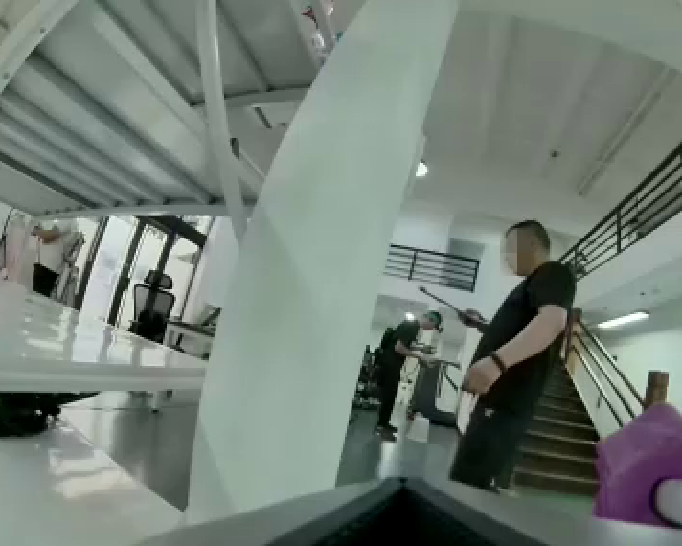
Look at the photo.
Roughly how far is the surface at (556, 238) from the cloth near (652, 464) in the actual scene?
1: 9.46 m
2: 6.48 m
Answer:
2: 6.48 m
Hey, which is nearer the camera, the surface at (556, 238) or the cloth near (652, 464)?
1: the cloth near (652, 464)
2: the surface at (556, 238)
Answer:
1: the cloth near (652, 464)
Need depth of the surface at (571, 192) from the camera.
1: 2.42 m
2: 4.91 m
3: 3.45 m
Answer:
2: 4.91 m
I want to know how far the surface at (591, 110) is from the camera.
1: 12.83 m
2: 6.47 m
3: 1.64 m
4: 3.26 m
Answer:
4: 3.26 m
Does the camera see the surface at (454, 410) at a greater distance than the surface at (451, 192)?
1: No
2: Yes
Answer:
1: No
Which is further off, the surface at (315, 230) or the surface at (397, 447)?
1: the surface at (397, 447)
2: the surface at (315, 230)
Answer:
1: the surface at (397, 447)
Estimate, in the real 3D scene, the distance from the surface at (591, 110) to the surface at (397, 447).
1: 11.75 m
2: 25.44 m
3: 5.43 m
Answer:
3: 5.43 m
